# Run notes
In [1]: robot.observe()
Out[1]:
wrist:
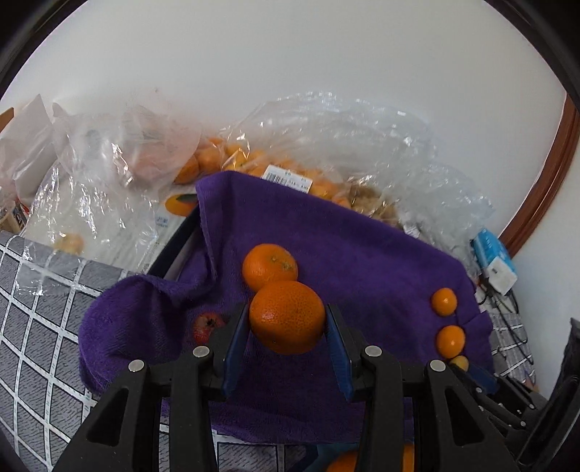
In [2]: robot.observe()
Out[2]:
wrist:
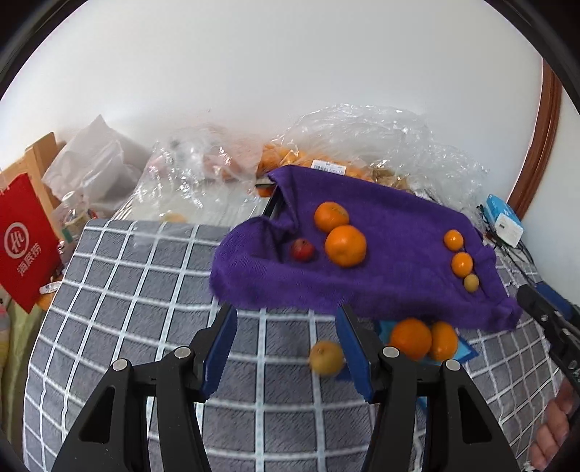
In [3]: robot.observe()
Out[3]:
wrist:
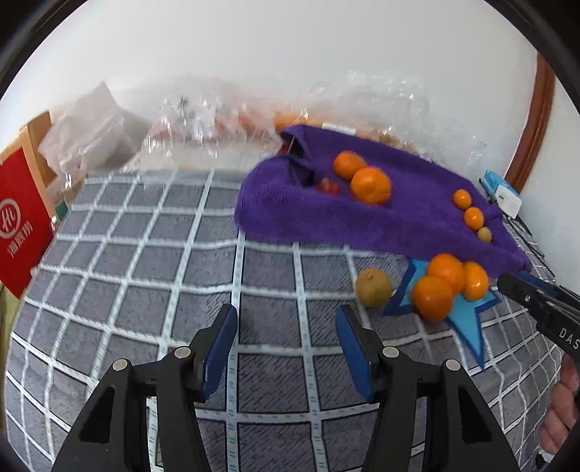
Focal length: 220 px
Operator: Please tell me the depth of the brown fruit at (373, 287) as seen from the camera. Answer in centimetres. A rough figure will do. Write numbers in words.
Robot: thirteen centimetres
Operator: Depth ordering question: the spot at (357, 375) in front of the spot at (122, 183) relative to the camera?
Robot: yes
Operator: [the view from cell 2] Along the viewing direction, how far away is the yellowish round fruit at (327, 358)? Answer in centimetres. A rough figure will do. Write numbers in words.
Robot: fourteen centimetres
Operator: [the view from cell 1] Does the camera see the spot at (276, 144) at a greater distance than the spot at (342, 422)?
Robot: yes
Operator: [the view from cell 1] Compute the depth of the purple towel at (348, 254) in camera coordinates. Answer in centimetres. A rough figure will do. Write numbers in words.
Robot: twenty-three centimetres
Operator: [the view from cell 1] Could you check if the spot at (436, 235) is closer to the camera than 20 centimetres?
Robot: no
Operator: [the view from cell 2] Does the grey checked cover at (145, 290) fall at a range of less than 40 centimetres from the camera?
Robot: yes
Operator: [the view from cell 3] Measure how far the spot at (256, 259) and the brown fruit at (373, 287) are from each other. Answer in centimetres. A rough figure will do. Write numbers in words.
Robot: eight centimetres
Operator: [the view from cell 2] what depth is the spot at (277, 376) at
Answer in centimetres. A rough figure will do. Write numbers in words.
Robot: fifteen centimetres
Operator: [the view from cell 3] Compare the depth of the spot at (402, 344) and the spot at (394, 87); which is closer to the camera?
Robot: the spot at (402, 344)
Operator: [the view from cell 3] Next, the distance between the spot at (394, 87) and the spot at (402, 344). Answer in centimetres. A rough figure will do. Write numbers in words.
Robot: forty-six centimetres
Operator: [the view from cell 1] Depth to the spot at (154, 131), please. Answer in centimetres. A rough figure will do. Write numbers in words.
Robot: nineteen centimetres
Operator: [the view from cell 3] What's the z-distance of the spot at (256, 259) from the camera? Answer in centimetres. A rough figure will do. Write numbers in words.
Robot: sixteen centimetres
